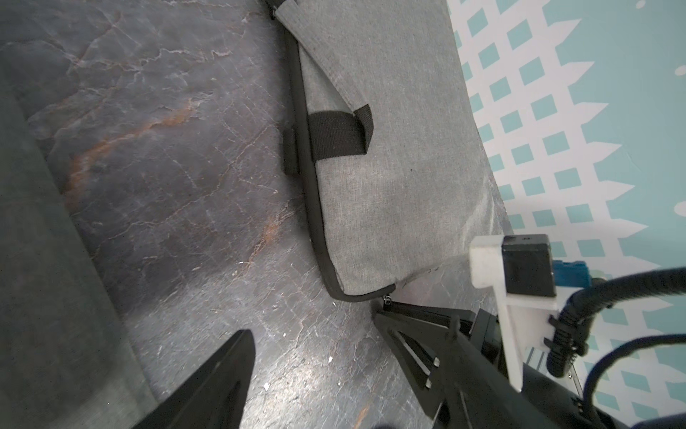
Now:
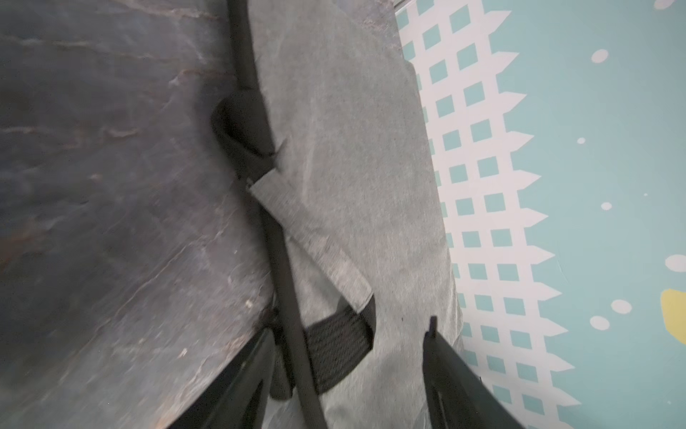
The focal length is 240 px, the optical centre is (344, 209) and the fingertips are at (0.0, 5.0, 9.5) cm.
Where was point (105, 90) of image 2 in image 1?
[209, 28]
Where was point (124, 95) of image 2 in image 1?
[219, 30]
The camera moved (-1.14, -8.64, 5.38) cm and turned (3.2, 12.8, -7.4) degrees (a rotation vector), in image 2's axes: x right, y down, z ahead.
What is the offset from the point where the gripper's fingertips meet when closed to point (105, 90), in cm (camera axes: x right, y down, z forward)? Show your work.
In image 1: (209, 28)
Lens distortion: small, but non-square pixels can throw off triangulation
Estimated depth: about 12.1 cm
Right of the camera: about -12.1 cm
Down from the camera: about -5.6 cm
Offset = (right, down, depth) - fingertips = (-12.1, -5.6, 12.1) - (0.0, 5.0, 9.5) = (-12.1, -10.6, 2.6) cm
Between the fingers? no
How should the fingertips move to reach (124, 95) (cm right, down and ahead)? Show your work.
In image 1: (219, 30)
Lens distortion: small, but non-square pixels can throw off triangulation
Estimated depth: about 12.6 cm
Right of the camera: about -11.6 cm
Down from the camera: about -5.6 cm
Offset = (right, down, depth) - fingertips = (-11.6, -5.6, 12.6) - (0.0, 5.0, 9.5) = (-11.6, -10.6, 3.1) cm
Between the fingers? no
